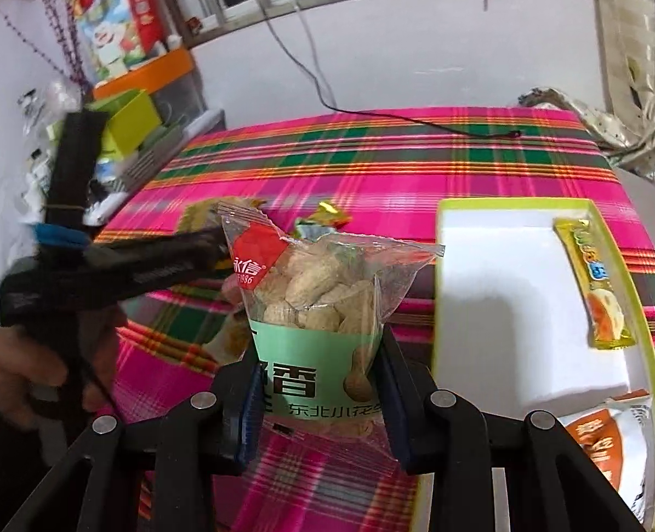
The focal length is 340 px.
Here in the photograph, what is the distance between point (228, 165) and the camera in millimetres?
523

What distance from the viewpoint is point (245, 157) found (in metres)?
0.530

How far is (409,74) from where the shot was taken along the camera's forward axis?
0.646m

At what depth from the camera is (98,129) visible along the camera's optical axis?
13.0 cm

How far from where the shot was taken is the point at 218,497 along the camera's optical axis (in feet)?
0.599

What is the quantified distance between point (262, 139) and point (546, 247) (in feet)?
1.604

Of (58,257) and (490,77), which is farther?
(490,77)

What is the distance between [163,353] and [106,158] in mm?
541

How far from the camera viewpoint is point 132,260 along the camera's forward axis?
142 mm

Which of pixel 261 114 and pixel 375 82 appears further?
pixel 261 114

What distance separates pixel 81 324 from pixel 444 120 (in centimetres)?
51.3

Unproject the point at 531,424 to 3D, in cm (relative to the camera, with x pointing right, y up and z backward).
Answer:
(4.9, -3.9, -6.4)

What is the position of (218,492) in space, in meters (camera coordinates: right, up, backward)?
(-0.073, -0.158, -0.185)

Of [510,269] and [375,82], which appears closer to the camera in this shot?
[510,269]

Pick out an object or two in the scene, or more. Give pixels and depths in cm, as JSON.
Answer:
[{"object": "white tray", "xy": [497, 291], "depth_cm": 23.9}, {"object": "peanut bag", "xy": [322, 313], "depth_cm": 9.9}, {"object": "plaid tablecloth", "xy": [376, 165], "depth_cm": 41.0}, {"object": "yellow bar packet", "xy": [596, 280], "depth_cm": 19.0}]

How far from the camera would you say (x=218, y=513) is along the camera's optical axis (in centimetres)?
17.4

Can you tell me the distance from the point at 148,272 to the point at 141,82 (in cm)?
74.2

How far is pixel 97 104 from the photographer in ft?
1.794
